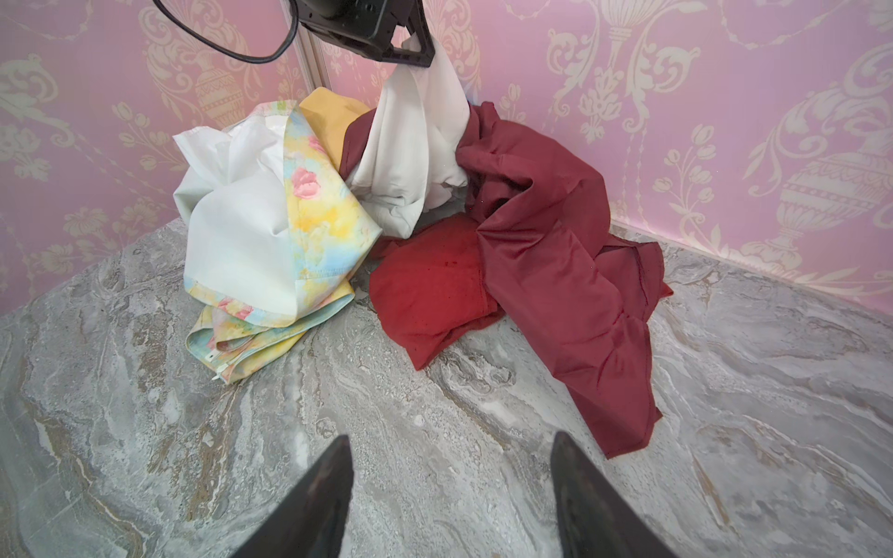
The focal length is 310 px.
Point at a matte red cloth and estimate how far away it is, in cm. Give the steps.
Pixel: (431, 289)
Edge pixels: (412, 238), (458, 338)
Apparent span = sqrt((458 - 412)**2 + (338 - 238)**2) = 110 px
Real span ~ 13.3 cm
Distance from the camera = focal length * real span / apparent span = 310 * 13.3 / 110 = 37.5 cm
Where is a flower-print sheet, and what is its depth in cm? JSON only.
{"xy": [319, 226], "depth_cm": 33.2}
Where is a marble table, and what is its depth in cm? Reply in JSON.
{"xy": [145, 435], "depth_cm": 31.2}
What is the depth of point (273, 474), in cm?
28.8
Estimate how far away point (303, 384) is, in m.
0.342
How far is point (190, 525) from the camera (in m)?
0.266
